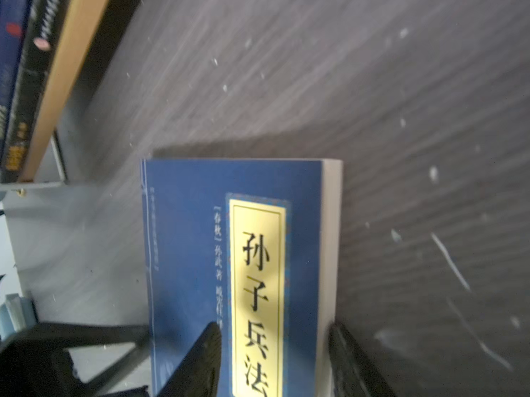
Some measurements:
To place the dark blue book at 20,1 at the navy blue book at 242,220, the robot would have to move it horizontally to the right in the image.
Vertical direction in the photo, the dark blue book at 20,1 to the navy blue book at 242,220: down.
